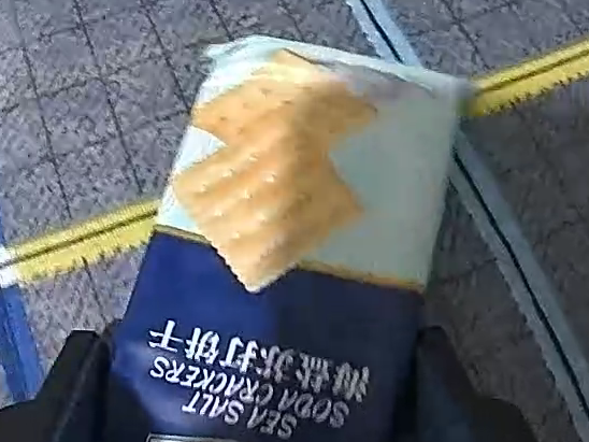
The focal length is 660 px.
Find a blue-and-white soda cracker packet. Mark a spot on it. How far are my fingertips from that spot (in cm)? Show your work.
Where the fingertips would meet: pixel (256, 349), depth: about 13.1 cm
Blue-and-white soda cracker packet: pixel (262, 345), depth: about 10.9 cm
Ahead = object depth - fingertip depth = 10.9 - 13.1 = -2.2 cm
Right of the fingertips: about 0.1 cm
Down from the fingertips: about -0.6 cm
Straight-line distance = sqrt(ahead^2 + right^2 + down^2) = sqrt((-2.2)^2 + 0.1^2 + (-0.6)^2) = 2.3 cm
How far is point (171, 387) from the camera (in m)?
0.107
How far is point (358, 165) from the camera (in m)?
0.123
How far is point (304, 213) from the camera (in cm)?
11.9
